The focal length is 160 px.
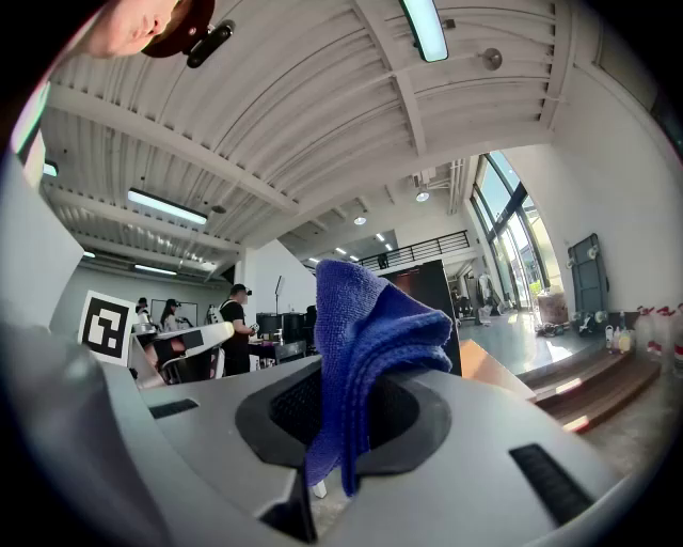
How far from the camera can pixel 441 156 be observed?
4.806 feet

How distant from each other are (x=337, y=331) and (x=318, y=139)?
2067 millimetres

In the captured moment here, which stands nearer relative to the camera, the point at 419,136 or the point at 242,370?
the point at 419,136

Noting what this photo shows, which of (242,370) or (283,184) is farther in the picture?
(283,184)

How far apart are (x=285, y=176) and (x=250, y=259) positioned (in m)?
1.98

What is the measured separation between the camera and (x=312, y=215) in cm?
239.7

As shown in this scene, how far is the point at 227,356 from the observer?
155.3 centimetres

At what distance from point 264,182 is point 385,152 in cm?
161.7

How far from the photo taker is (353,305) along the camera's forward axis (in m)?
0.08

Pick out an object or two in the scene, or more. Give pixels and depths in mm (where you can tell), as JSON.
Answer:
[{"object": "cloth", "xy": [367, 343]}, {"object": "fridge", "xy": [433, 295], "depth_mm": 470}]

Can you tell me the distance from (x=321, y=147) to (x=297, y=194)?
2.805 ft

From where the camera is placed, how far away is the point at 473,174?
4149mm

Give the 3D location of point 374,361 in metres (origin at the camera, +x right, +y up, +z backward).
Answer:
(0.013, -0.041, -0.072)

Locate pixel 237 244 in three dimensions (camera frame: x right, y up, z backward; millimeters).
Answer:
(-2417, 715, -3148)

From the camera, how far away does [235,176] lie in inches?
58.06

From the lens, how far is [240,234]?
2888mm

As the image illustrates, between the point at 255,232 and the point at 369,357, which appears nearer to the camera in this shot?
the point at 369,357

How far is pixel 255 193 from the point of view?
5.862ft
